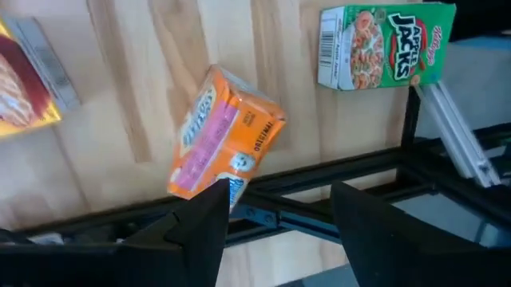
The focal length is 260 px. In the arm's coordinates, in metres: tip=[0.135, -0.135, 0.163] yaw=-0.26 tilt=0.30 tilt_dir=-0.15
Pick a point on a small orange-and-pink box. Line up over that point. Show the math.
Small orange-and-pink box: pixel (226, 131)
Going straight down, the gripper lands at: (255, 159)
Error right in the image ~ -0.015 m
Error up in the image ~ 0.018 m
Image right, in the arm's axes = (cos(yaw), sin(yaw)) = (cos(-0.26), sin(-0.26)) = (0.966, -0.257)
Image up, in the arm's axes = (-sin(yaw), cos(yaw)) = (0.257, 0.966)
Move = error right * image right + error up * image up = -0.015 * (0.966, -0.257) + 0.018 * (0.257, 0.966) = (-0.010, 0.021) m
Goal = tip + move = (0.135, -0.135) + (-0.010, 0.021) = (0.125, -0.114) m
Distance to move = sqrt((-0.010)**2 + 0.021**2) = 0.023 m
Already lined up (within 0.02 m)? 0.023 >= 0.02, so no
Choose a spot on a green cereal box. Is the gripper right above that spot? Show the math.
Green cereal box: pixel (382, 44)
Going straight down, the gripper lands at: (255, 159)
Error right in the image ~ 0.142 m
Error up in the image ~ 0.068 m
Image right, in the arm's axes = (cos(yaw), sin(yaw)) = (cos(-0.26), sin(-0.26)) = (0.966, -0.257)
Image up, in the arm's axes = (-sin(yaw), cos(yaw)) = (0.257, 0.966)
Move = error right * image right + error up * image up = 0.142 * (0.966, -0.257) + 0.068 * (0.257, 0.966) = (0.155, 0.029) m
Goal = tip + move = (0.135, -0.135) + (0.155, 0.029) = (0.290, -0.106) m
Distance to move = sqrt(0.155**2 + 0.029**2) = 0.158 m
Lined up (within 0.02 m)? 0.158 >= 0.02, so no
